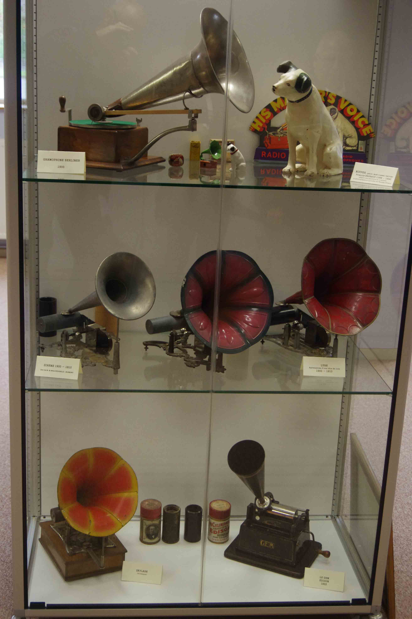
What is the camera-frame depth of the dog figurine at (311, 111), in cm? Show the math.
Edges: (291, 62), (306, 176)
Actual size across the line of sight ≈ 30.2 cm
Apparent size = sqrt((306 - 291)^2 + (176 - 62)^2) = 115 px
Focal length ≈ 790 px
Depth = focal length * actual size / apparent size = 790 * 30.2 / 115 = 207.5 cm
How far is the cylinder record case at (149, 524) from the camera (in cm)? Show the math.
Edges: (151, 498), (150, 544)
Actual size across the line of sight ≈ 14.1 cm
Apparent size = sqrt((151 - 150)^2 + (544 - 498)^2) = 46 px
Depth = focal length * actual size / apparent size = 790 * 14.1 / 46 = 242.2 cm
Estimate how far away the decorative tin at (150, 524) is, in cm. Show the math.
Edges: (151, 498), (150, 544)
Actual size across the line of sight ≈ 14.0 cm
Apparent size = sqrt((151 - 150)^2 + (544 - 498)^2) = 46 px
Depth = focal length * actual size / apparent size = 790 * 14.0 / 46 = 240.4 cm
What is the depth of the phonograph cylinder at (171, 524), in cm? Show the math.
Edges: (172, 504), (170, 544)
Actual size across the line of sight ≈ 12.3 cm
Apparent size = sqrt((172 - 170)^2 + (544 - 504)^2) = 40 px
Depth = focal length * actual size / apparent size = 790 * 12.3 / 40 = 242.9 cm
